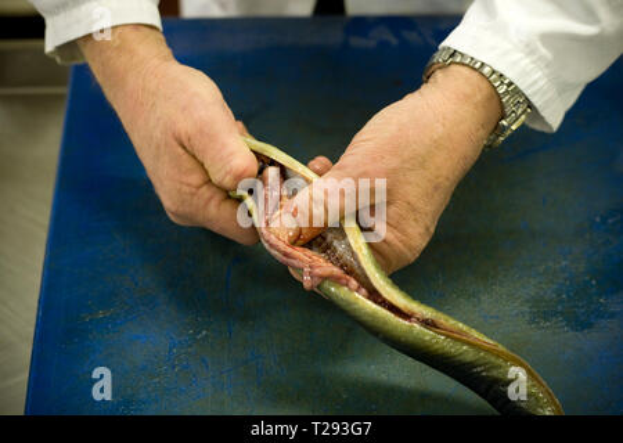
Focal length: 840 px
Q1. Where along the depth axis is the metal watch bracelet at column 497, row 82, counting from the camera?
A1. The depth is 54.0 cm.

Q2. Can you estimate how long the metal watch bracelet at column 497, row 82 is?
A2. Approximately 7.2 cm.

